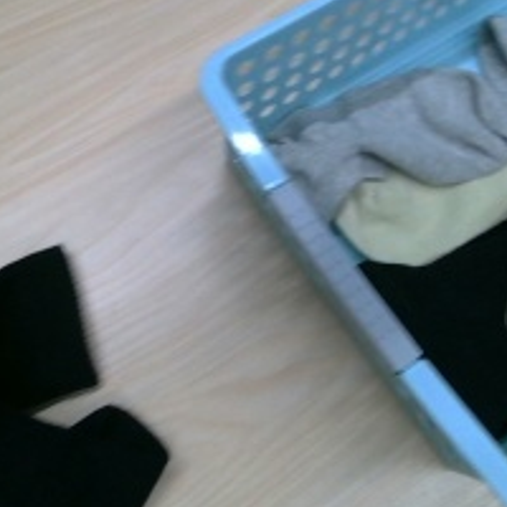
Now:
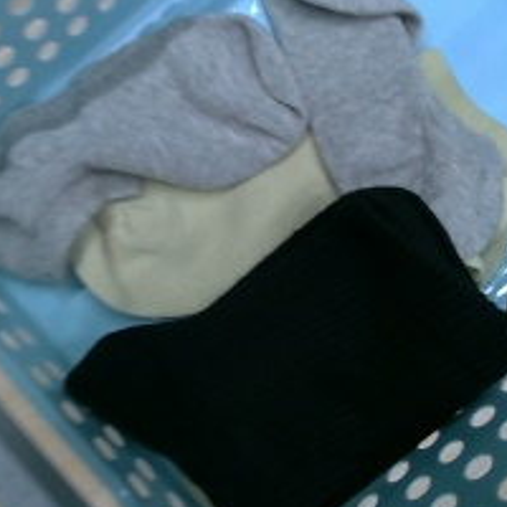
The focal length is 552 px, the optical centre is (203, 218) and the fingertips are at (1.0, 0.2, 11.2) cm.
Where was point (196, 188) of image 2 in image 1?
[427, 181]
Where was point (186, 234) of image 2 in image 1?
[414, 213]
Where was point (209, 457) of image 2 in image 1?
[440, 353]
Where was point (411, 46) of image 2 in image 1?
out of view
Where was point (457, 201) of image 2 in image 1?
out of view
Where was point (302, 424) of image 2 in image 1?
out of view
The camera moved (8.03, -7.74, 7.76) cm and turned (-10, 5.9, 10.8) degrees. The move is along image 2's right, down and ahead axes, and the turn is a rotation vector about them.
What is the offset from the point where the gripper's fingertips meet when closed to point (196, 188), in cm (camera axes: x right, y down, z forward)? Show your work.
In image 1: (427, 181)
Lens distortion: small
Without the rotation = (427, 181) rotated by (10, -5.9, -10.8) degrees = (350, 49)
Disparity in x = 350 - 196 = 154 px
Pixels from centre = 350 - 203 = 147 px
Depth = (focal length * move right - pixels from centre * move ahead) / disparity = (552 * 8.03 - 147 * 7.76) / 154 = (4432.56 - 1140.72) / 154 = 3291.84 / 154 = 21.4 cm
Right of the camera = (x - centre x) * depth / focal length = (196 - 203) * 21.4 / 552 = -0.3 cm
Down from the camera = (y - centre y) * depth / focal length = (188 - 218) * 21.4 / 552 = -1.2 cm
From the fingertips = (right, down, depth) - fingertips = (-0.3, -1.2, 21.4) - (1.0, 0.2, 11.2) = (-1.3, -1.4, 10.2) cm
If I closed now, would that point be between the fingertips? no
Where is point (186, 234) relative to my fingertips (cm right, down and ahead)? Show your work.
In image 1: (414, 213)
Lens distortion: small
Without the rotation = (414, 213) rotated by (10, -5.9, -10.8) degrees = (342, 84)
Disparity in x = 342 - 186 = 156 px
Pixels from centre = 342 - 203 = 139 px
Depth = (focal length * move right - pixels from centre * move ahead) / disparity = (552 * 8.03 - 139 * 7.76) / 156 = (4432.56 - 1078.64) / 156 = 3353.92 / 156 = 21.5 cm
Right of the camera = (x - centre x) * depth / focal length = (186 - 203) * 21.5 / 552 = -0.7 cm
Down from the camera = (y - centre y) * depth / focal length = (234 - 218) * 21.5 / 552 = 0.6 cm
From the fingertips = (right, down, depth) - fingertips = (-0.7, 0.6, 21.5) - (1.0, 0.2, 11.2) = (-1.7, 0.4, 10.3) cm
If I closed now, would that point be between the fingertips? no
